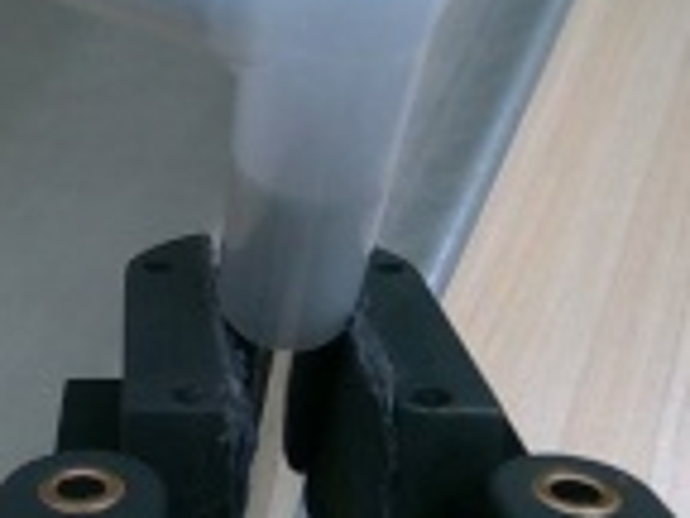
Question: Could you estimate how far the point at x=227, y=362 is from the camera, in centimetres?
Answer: 8.4 cm, roughly.

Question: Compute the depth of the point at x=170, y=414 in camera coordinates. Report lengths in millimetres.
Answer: The depth is 76 mm.

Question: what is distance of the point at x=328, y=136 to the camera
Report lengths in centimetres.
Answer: The depth is 7.5 cm.

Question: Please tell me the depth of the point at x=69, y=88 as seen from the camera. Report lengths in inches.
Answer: Depth: 13.0 in.

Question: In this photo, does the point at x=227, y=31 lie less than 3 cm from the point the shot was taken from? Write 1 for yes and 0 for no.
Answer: 0

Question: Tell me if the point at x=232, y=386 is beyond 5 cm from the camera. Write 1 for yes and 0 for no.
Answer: 1

